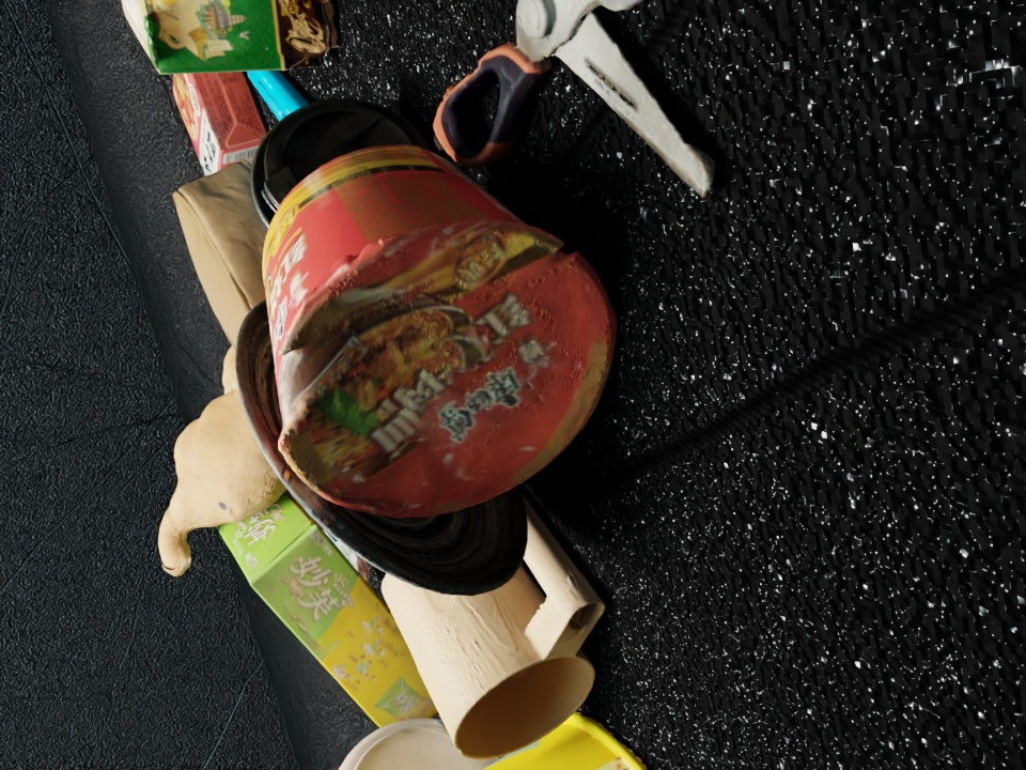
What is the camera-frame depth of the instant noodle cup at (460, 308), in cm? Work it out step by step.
Opposite edges: (418, 146), (418, 517)
Physical size across the line of sight ≈ 15.6 cm
Size in the image = 517 - 146 = 371 px
Focal length ≈ 980 px
Distance = focal length · physical size / size in the image = 980 · 15.6 / 371 = 41.2 cm
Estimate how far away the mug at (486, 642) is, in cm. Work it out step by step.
Opposite edges: (389, 575), (486, 758)
Physical size across the line of sight ≈ 11.3 cm
Size in the image = √((486 - 389)² + (758 - 575)²) = 207 px
Distance = focal length · physical size / size in the image = 980 · 11.3 / 207 = 53.5 cm
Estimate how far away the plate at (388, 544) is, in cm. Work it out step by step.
Opposite edges: (235, 352), (523, 565)
Physical size across the line of sight ≈ 17.3 cm
Size in the image = √((523 - 235)² + (565 - 352)²) = 358 px
Distance = focal length · physical size / size in the image = 980 · 17.3 / 358 = 47.4 cm
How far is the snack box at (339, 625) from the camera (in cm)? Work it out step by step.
Opposite edges: (249, 517), (425, 717)
Physical size across the line of sight ≈ 22.7 cm
Size in the image = √((425 - 249)² + (717 - 517)²) = 266 px
Distance = focal length · physical size / size in the image = 980 · 22.7 / 266 = 83.6 cm
